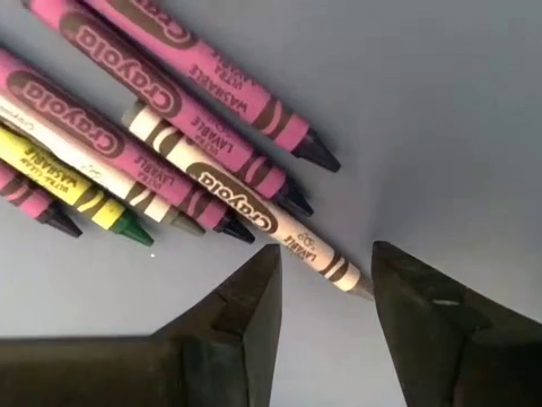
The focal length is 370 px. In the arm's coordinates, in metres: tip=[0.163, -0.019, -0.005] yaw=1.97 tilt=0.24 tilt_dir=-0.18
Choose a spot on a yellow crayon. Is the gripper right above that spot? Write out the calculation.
Yellow crayon: at (32, 159)
Going straight down, the gripper lands at: (326, 264)
Offset right in the picture: about -0.081 m
Offset up in the picture: about 0.030 m
Picture right, in the arm's axes = (cos(yaw), sin(yaw)) = (cos(1.97), sin(1.97)) = (-0.389, 0.921)
Picture up, in the arm's axes = (-sin(yaw), cos(yaw)) = (-0.921, -0.389)
Move = offset right * picture right + offset up * picture up = -0.081 * (-0.389, 0.921) + 0.030 * (-0.921, -0.389) = (0.004, -0.086) m
New position = tip + move = (0.163, -0.019) + (0.004, -0.086) = (0.167, -0.105) m
Length of the move = sqrt(0.004^2 + (-0.086)^2) = 0.086 m
Lined up (within 0.02 m)? 0.086 >= 0.02, so no
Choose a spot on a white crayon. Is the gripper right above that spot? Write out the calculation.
White crayon: at (145, 123)
Going straight down, the gripper lands at: (326, 264)
Offset right in the picture: about -0.047 m
Offset up in the picture: about 0.041 m
Picture right, in the arm's axes = (cos(yaw), sin(yaw)) = (cos(1.97), sin(1.97)) = (-0.389, 0.921)
Picture up, in the arm's axes = (-sin(yaw), cos(yaw)) = (-0.921, -0.389)
Move = offset right * picture right + offset up * picture up = -0.047 * (-0.389, 0.921) + 0.041 * (-0.921, -0.389) = (-0.019, -0.059) m
New position = tip + move = (0.163, -0.019) + (-0.019, -0.059) = (0.144, -0.078) m
Length of the move = sqrt((-0.019)^2 + (-0.059)^2) = 0.062 m
Lined up (within 0.02 m)? 0.062 >= 0.02, so no
